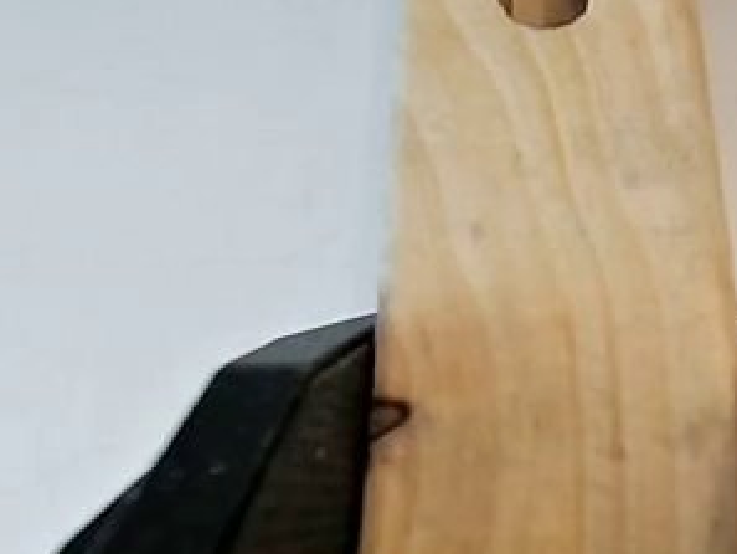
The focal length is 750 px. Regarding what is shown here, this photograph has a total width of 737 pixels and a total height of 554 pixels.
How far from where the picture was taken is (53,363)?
4.99 inches

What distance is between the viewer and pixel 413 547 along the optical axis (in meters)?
0.073

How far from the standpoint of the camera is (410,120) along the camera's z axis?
92mm

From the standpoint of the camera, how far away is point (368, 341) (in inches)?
3.33

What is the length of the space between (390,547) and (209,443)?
2.0cm

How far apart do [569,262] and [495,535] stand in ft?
0.097

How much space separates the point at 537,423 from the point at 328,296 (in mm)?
51

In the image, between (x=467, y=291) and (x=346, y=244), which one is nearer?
(x=467, y=291)

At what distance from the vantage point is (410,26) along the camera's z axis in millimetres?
97

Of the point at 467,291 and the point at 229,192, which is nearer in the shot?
the point at 467,291

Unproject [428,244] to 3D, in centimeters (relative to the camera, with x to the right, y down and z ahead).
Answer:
(0.7, -0.4, 8.5)

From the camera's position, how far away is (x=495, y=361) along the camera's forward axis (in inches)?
3.08

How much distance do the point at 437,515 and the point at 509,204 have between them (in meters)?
0.034

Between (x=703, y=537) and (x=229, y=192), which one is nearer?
(x=703, y=537)

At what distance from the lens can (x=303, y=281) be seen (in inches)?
4.75

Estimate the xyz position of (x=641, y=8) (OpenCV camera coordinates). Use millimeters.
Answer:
(34, -34, 91)

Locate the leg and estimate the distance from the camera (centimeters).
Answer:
[562,378], 7.6 centimeters

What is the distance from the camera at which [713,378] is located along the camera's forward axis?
0.072m
